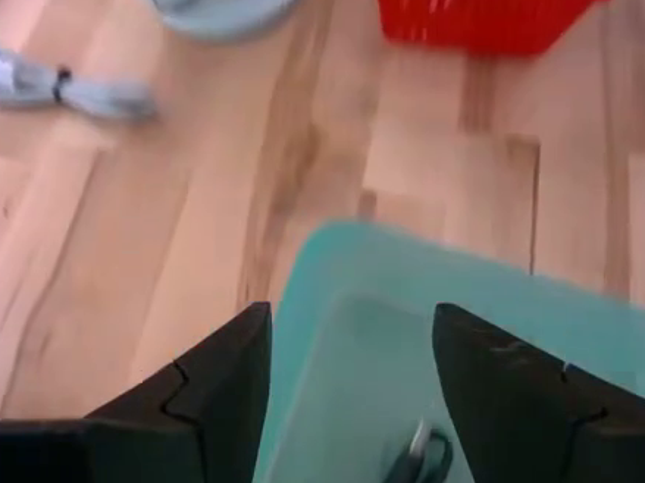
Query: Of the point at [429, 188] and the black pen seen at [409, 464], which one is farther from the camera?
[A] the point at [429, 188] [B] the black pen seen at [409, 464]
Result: [A]
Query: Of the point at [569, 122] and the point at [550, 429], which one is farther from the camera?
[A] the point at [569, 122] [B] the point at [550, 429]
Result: [A]
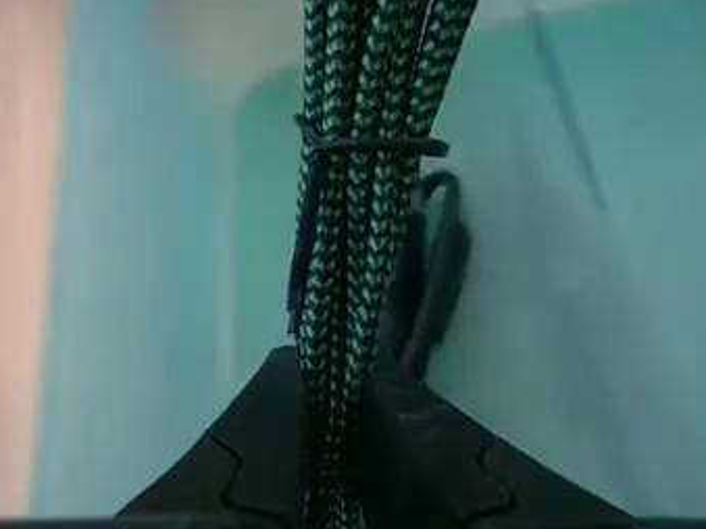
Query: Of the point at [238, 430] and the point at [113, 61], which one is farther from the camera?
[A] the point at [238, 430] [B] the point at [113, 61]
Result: [B]
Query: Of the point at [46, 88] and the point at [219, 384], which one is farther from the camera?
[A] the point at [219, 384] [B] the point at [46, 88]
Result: [B]
